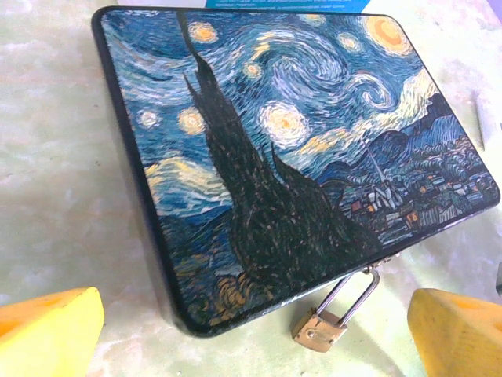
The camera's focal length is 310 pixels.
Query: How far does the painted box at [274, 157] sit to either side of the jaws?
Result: Right 1.0 centimeters
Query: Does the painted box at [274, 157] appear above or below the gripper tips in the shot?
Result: Above
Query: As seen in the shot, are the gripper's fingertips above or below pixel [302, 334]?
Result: Above
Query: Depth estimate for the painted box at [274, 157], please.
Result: About 16.8 centimeters
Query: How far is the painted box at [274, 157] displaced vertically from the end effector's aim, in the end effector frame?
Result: Up 0.5 centimeters
